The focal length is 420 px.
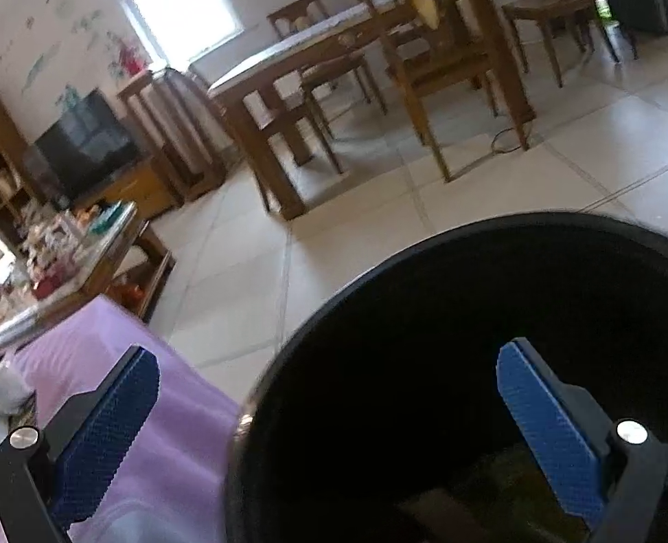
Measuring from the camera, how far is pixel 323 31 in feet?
5.566

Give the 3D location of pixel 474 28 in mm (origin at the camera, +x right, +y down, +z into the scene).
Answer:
(560, -937, 1401)

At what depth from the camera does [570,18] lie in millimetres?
2060

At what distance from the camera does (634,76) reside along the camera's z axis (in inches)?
62.66

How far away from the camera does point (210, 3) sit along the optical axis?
9.134ft

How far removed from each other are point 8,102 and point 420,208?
13.358ft

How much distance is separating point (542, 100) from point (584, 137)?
0.523m

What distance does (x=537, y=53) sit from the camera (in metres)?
2.334

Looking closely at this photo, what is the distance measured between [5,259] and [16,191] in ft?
2.422

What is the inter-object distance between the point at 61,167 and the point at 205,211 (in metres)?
1.701

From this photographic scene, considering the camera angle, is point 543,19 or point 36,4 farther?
point 36,4

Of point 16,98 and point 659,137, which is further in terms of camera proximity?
point 16,98

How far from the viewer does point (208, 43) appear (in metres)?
2.989

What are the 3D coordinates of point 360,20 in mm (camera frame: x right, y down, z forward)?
(113, -1048, 1565)

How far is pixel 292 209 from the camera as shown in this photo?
215.0 centimetres

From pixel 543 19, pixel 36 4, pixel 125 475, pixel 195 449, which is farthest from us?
pixel 36 4

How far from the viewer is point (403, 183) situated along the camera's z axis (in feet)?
6.170
